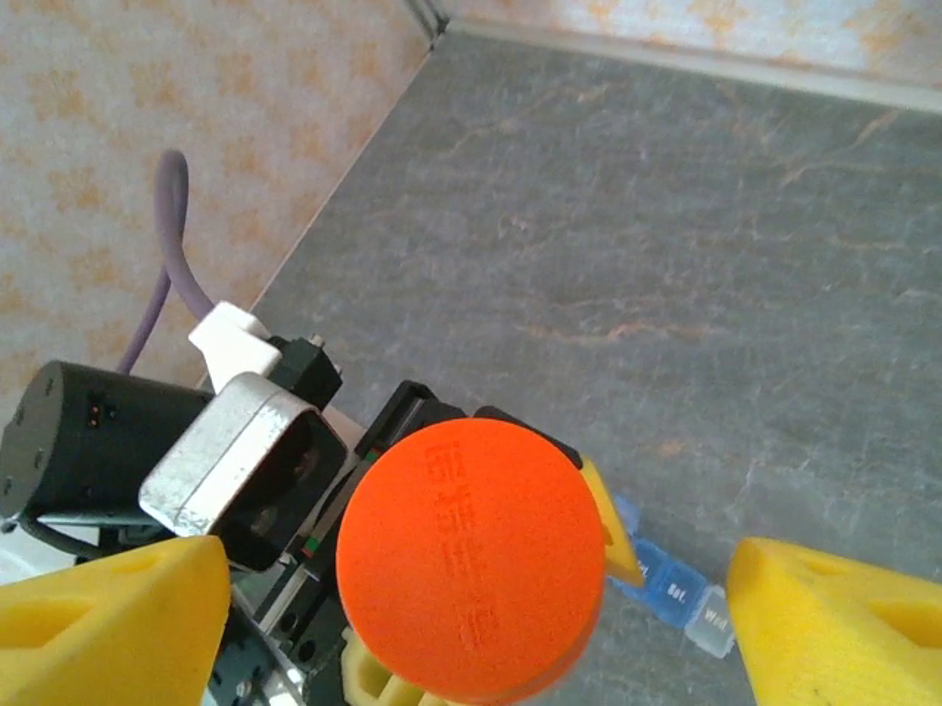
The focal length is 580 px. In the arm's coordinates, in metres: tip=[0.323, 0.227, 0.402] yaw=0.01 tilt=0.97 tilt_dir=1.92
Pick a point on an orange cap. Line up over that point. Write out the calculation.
Orange cap: pixel (473, 544)
Where the gripper would land: (491, 566)
Error right in the picture ≈ -0.003 m
Error up in the picture ≈ 0.004 m
Picture right, in the arm's axes = (cos(yaw), sin(yaw)) = (cos(0.01), sin(0.01)) = (1.000, 0.010)
Picture up, in the arm's axes = (-sin(yaw), cos(yaw)) = (-0.010, 1.000)
Move = error right × picture right + error up × picture up = -0.003 × (1.000, 0.010) + 0.004 × (-0.010, 1.000) = (-0.003, 0.004) m
New position = tip + move = (0.323, 0.227) + (-0.003, 0.004) = (0.320, 0.231) m
Length of the move = √((-0.003)² + 0.004²) = 0.005 m
Lined up already (within 0.02 m)? 0.005 < 0.02, so yes
